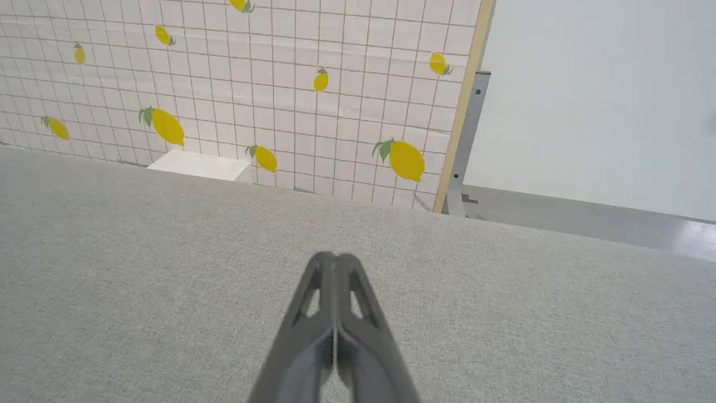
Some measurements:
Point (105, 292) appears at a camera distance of 28.6 cm.
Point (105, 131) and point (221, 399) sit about 104.6 cm from each other.
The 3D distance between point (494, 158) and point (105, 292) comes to 100.2 cm.
